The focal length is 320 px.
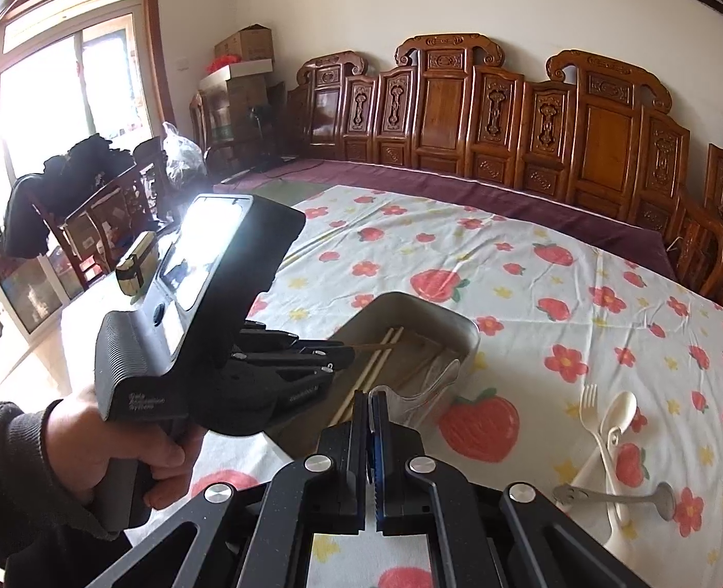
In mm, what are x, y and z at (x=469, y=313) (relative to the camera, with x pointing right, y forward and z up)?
(138, 390, -24)

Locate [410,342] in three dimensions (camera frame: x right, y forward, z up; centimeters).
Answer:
(5.6, 35.7, -5.5)

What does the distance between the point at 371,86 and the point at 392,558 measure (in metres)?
1.725

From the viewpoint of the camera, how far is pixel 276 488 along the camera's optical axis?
0.065 meters

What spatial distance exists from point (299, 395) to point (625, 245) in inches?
40.92

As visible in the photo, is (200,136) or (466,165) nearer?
(466,165)

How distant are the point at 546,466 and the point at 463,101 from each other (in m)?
1.358

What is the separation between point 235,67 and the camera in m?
1.435

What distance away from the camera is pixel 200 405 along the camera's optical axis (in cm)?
11.4

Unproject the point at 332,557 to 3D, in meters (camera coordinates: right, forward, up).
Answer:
(-0.024, 0.181, -0.200)

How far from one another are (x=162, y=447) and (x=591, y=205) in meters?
1.324

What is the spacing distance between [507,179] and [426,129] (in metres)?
0.426

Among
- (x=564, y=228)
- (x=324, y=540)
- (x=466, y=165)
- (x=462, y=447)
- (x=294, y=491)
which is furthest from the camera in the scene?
(x=466, y=165)

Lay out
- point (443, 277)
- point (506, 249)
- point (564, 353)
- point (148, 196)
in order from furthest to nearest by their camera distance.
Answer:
point (148, 196) > point (506, 249) > point (443, 277) > point (564, 353)

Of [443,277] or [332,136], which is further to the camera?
[332,136]

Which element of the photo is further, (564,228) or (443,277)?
(564,228)

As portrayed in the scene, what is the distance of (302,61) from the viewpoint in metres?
1.554

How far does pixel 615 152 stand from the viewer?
801 millimetres

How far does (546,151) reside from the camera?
98.5 centimetres

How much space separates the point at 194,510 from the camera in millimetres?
54

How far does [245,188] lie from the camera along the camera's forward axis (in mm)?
1362

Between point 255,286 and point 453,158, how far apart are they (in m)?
1.341

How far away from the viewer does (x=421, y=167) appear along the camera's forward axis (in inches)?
53.82
